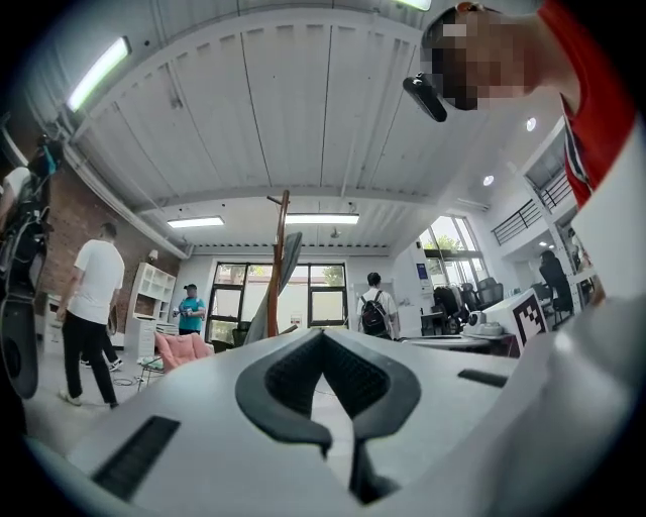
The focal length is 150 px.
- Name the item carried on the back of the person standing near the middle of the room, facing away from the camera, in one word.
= Backpack
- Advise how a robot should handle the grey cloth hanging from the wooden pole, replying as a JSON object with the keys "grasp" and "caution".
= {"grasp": "pinch a loose fold of the cloth gently between the jaws", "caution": "lift it away slowly so the wooden pole does not tip over"}
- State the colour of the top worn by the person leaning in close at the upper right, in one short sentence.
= The top is mostly red.
- Camera-to-spot at [280, 253] range (meters)?
= 0.60
